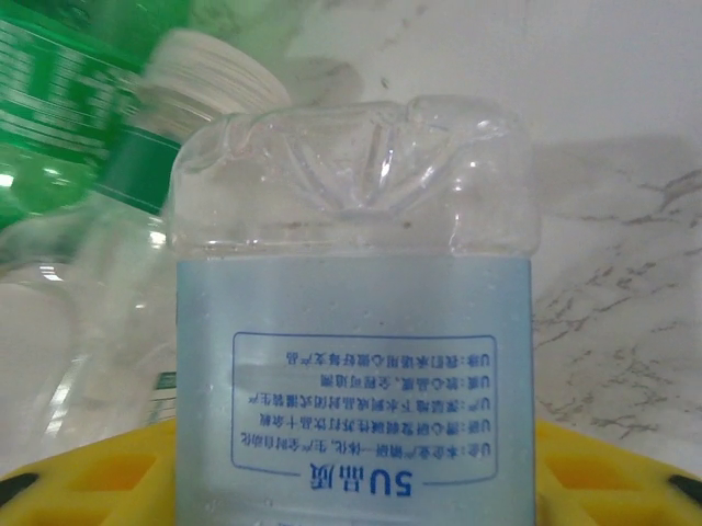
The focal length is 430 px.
Operator: Which would the camera see as farther away: the point at <244, 208> or the point at <579, 23>? Reply in plain English.
Robot: The point at <579, 23> sits farther back.
Operator: Which would the camera see as farther away: the point at <581, 182> or the point at <354, 26>? Reply in plain English.
Robot: The point at <354, 26> sits farther back.
Operator: Which would the camera see as farther away: the point at <667, 317> or the point at <348, 328>? Reply in plain English.
Robot: The point at <667, 317> sits farther back.
Operator: In three-dimensional space, how far apart are the point at <348, 328> and the point at <667, 317>? Reply in plain English.
Robot: 8.7 cm
Operator: How far away from the viewer does the point at <698, 129> sit? Reply in plain English.
Robot: Roughly 10.4 cm.
Operator: Let me check the distance from the point at <354, 26> to the point at <579, 23>. Reply in plain English.
Robot: It's about 6.5 cm.
